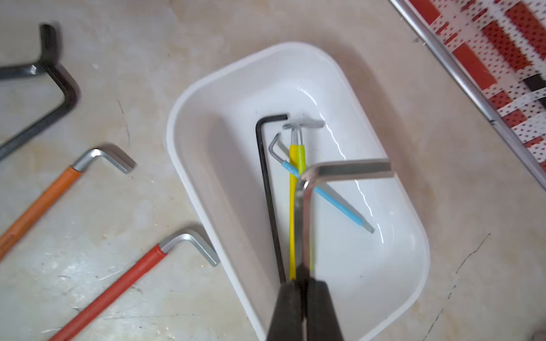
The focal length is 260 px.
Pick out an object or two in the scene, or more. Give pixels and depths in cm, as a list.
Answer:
- silver hex key (306, 201): 8.8 cm
- thin black hex key (268, 201): 28.3 cm
- blue hex key (332, 198): 28.4 cm

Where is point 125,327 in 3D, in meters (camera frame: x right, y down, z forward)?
(-0.137, 0.138, 0.267)

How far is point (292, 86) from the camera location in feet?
0.975

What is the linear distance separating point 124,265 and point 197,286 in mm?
72

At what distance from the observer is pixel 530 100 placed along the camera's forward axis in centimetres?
30.3

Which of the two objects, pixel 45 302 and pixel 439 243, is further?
pixel 439 243

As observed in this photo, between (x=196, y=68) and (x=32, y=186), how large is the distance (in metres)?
0.191

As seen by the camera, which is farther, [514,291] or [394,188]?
[514,291]

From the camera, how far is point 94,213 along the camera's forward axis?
0.275 metres

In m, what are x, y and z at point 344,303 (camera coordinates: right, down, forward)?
(0.077, 0.130, 0.271)

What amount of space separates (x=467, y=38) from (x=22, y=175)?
53.1 centimetres

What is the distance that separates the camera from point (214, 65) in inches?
11.74

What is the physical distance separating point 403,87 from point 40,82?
40.7cm

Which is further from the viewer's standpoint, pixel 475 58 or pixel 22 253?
pixel 475 58

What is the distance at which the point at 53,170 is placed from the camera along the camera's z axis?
0.909ft

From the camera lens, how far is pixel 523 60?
0.280 metres

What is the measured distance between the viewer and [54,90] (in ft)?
0.932

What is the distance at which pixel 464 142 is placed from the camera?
1.040 feet
